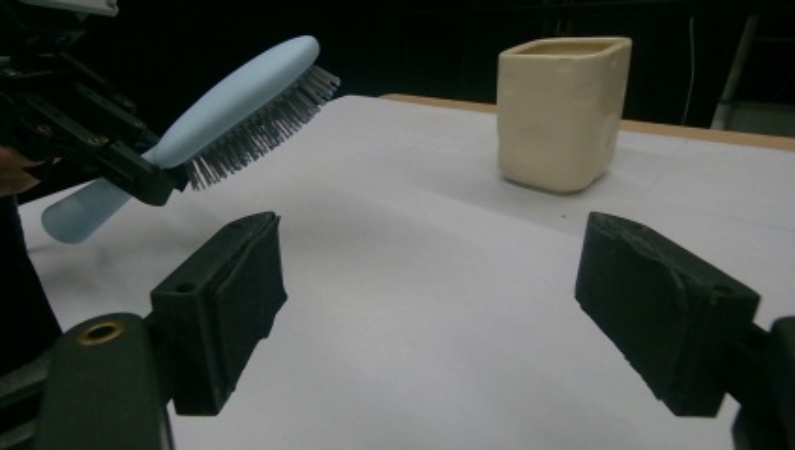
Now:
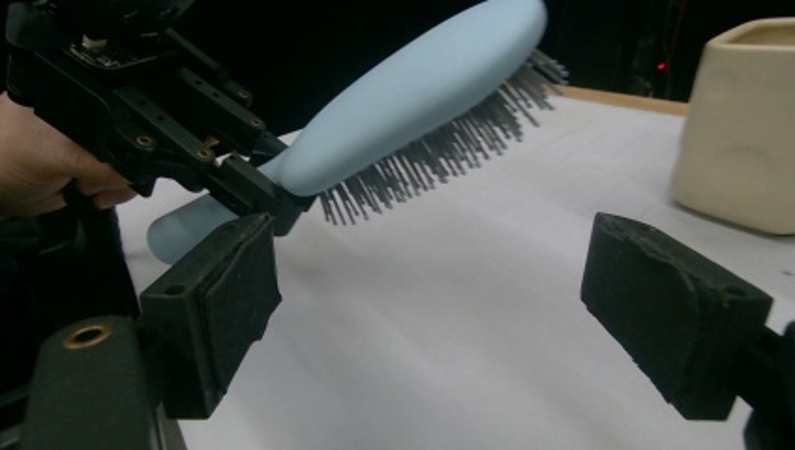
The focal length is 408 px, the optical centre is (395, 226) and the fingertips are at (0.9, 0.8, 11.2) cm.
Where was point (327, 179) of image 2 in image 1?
[183, 154]
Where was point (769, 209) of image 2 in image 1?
[555, 173]
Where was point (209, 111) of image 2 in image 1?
[99, 114]
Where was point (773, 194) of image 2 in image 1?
[554, 161]
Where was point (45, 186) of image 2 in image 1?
out of view
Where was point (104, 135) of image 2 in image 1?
[8, 124]
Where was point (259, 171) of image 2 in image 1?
[141, 156]
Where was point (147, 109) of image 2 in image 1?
[45, 108]
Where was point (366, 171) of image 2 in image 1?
[214, 147]
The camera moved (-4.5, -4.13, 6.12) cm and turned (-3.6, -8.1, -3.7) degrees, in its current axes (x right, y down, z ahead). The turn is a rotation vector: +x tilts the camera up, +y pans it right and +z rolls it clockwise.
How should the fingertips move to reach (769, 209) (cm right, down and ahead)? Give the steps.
In image 1: (555, 173)
Lens distortion: small
Corrected for the turn = (555, 173) rotated by (3.6, 8.1, 3.7) degrees = (632, 155)
Disparity in x = 632 - 769 = -137 px
Pixels from centre = 632 - 395 = 237 px
Depth = (focal length × move right - pixels from centre × move ahead) / disparity = (408 × (-4.5) - 237 × 6.12) / (-137) = (-1836 - 1450.44) / (-137) = -3286.44 / (-137) = 24.0 cm
Right of the camera ≈ 22.2 cm
Down from the camera ≈ -1.0 cm
Offset = (right, down, depth) - fingertips = (22.2, -1.0, 24.0) - (0.9, 0.8, 11.2) = (21.3, -1.8, 12.8) cm
Between the fingers? no
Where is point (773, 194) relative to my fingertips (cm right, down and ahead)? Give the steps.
In image 1: (554, 161)
Lens distortion: small
Corrected for the turn = (554, 161) rotated by (3.6, 8.1, 3.7) degrees = (632, 142)
Disparity in x = 632 - 773 = -141 px
Pixels from centre = 632 - 395 = 237 px
Depth = (focal length × move right - pixels from centre × move ahead) / disparity = (408 × (-4.5) - 237 × 6.12) / (-141) = (-1836 - 1450.44) / (-141) = -3286.44 / (-141) = 23.3 cm
Right of the camera ≈ 21.8 cm
Down from the camera ≈ -1.9 cm
Offset = (right, down, depth) - fingertips = (21.8, -1.9, 23.3) - (0.9, 0.8, 11.2) = (20.9, -2.7, 12.1) cm
Between the fingers? no
